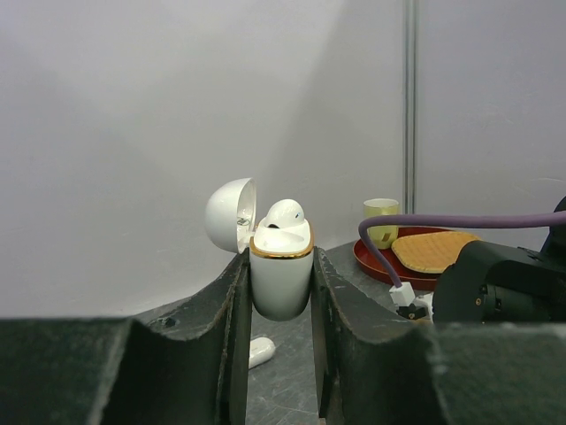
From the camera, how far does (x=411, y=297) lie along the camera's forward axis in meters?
0.346

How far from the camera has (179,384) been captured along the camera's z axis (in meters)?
0.053

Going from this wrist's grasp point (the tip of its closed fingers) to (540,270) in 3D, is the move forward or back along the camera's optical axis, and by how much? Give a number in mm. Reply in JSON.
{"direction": "forward", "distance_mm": 54}

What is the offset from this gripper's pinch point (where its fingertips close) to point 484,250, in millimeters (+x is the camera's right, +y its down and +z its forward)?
(125, 4, 67)

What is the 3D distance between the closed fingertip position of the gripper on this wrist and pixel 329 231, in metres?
0.786

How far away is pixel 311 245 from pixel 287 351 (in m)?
0.450

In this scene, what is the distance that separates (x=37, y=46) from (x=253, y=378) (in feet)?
1.979

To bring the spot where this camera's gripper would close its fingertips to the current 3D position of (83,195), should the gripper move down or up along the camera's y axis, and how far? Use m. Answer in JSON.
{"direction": "up", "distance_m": 0.052}

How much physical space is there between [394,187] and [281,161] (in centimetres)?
39.6

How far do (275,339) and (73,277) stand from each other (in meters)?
0.390

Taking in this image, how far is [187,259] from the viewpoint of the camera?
0.739 m

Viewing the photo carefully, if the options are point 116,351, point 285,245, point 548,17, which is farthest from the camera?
point 548,17

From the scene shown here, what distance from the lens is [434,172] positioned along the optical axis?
0.963m

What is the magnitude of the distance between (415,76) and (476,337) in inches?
41.28

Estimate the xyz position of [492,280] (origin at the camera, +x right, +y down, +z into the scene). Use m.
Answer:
(0.121, 0.039, 0.204)

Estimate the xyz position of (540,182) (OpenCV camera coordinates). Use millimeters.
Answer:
(542, -66, 736)

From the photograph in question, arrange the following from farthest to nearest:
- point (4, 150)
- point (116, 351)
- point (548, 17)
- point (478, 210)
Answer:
point (478, 210)
point (548, 17)
point (4, 150)
point (116, 351)

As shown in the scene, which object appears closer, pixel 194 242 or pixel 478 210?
pixel 194 242

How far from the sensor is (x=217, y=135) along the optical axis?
718 mm

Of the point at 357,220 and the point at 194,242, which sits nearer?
the point at 194,242

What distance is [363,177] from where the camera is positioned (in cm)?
95.3

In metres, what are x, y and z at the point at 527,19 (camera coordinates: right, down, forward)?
(0.485, -0.394, 0.696)

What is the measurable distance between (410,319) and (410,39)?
84.3cm

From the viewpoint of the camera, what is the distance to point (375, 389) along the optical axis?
0.051 m

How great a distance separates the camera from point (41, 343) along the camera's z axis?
0.033m

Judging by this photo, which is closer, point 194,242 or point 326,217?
point 194,242

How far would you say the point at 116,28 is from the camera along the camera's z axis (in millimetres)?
589
